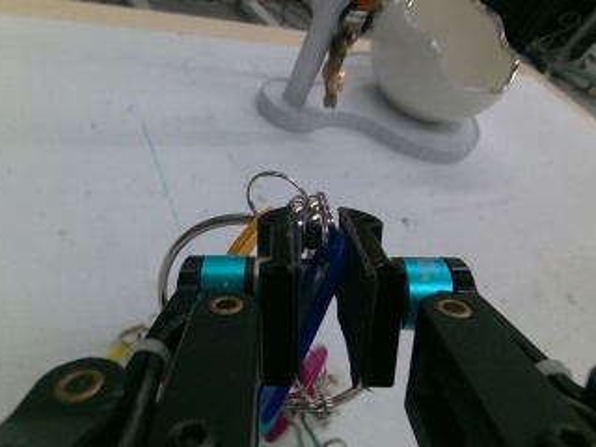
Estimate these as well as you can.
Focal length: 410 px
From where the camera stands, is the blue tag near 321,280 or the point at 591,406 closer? The point at 591,406 is the nearer one.
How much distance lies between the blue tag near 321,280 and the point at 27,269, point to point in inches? Best guess: 6.3 inches.
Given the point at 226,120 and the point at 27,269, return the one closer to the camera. The point at 27,269 is nearer.
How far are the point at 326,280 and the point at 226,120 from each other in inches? I get 9.6 inches.
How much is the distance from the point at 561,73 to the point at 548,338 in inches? I'd say 139.2 inches.
